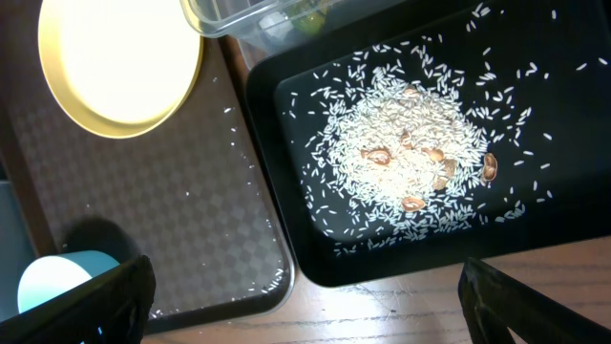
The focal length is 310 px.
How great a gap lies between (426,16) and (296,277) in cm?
24.8

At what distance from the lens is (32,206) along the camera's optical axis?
35.9 centimetres

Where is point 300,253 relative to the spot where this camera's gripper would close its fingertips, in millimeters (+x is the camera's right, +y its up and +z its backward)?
(-2, -34, -164)

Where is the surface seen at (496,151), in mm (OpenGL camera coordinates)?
(150, 15, -237)

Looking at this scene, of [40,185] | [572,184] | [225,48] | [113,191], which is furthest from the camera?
[40,185]

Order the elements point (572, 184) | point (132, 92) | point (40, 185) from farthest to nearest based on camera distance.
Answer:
point (40, 185) → point (132, 92) → point (572, 184)

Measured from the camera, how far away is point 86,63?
1.049ft

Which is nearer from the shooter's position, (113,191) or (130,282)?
(130,282)

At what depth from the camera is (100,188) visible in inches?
13.30

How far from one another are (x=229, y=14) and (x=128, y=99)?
0.564 ft

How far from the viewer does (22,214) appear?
1.169 ft

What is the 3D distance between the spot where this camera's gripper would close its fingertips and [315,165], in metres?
0.185

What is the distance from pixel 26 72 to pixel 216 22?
0.307 metres

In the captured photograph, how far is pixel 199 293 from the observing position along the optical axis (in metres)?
0.323

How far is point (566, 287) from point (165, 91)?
1.263 ft

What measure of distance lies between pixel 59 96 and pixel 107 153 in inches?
2.79

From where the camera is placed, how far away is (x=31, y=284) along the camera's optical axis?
320 millimetres

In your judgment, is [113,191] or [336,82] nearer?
[336,82]

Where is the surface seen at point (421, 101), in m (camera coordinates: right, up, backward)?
(0.095, 0.055, -0.246)

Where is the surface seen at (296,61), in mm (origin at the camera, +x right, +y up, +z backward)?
(-5, 90, -257)

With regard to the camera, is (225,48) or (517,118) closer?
(517,118)

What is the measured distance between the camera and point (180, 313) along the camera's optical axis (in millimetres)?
332

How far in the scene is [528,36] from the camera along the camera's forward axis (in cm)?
22.3

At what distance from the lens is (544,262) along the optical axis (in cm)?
24.1

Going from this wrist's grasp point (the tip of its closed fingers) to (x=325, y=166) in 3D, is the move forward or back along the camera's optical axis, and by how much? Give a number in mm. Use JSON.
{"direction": "forward", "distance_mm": 178}

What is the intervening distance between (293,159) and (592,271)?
249 mm

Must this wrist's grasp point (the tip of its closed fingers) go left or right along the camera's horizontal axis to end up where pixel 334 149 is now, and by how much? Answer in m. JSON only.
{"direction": "right", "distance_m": 0.028}
